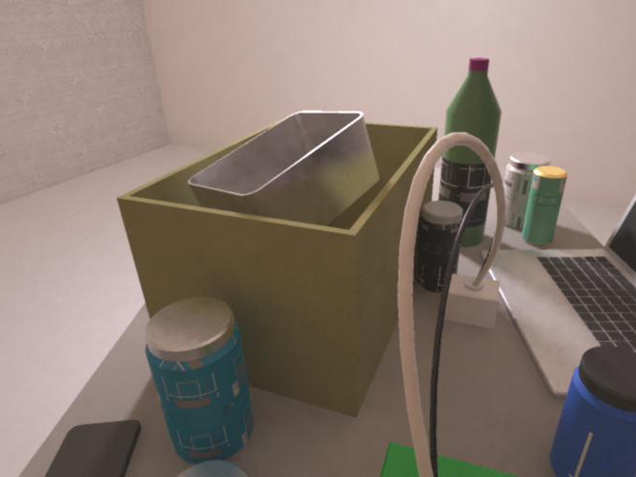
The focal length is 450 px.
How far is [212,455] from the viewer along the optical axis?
43.1cm

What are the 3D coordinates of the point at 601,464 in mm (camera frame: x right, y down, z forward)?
(233, 186, 357)

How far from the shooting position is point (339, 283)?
407 millimetres

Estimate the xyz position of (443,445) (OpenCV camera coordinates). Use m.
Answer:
(0.125, 0.207, 0.443)

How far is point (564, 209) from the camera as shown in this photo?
913mm

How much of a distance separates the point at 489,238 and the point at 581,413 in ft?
1.612

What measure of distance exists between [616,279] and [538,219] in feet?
0.518

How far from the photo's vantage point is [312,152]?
1.569 ft

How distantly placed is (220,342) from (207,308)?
0.145 feet

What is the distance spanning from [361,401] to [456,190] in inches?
16.28

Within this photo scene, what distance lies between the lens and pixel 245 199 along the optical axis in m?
0.442

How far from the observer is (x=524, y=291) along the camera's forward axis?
2.112 ft

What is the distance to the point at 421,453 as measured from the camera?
0.261 m

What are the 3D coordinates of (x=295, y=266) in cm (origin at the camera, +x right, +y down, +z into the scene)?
(-2.1, 2.6, 41.9)

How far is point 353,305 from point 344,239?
0.220 ft

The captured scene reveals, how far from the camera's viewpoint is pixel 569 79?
8.095ft

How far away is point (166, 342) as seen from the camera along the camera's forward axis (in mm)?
383
